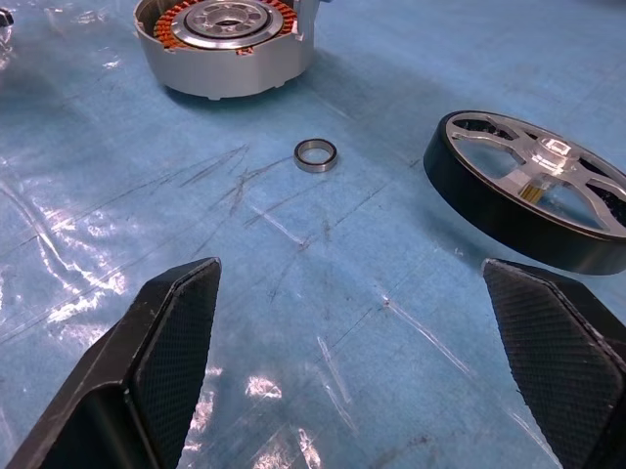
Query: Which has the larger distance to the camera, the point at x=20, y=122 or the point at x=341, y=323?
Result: I think the point at x=20, y=122.
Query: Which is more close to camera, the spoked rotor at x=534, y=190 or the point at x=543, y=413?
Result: That's the point at x=543, y=413.
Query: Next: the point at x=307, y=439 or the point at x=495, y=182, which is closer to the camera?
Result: Should be the point at x=307, y=439.
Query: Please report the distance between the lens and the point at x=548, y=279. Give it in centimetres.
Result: About 7.9cm from the camera.
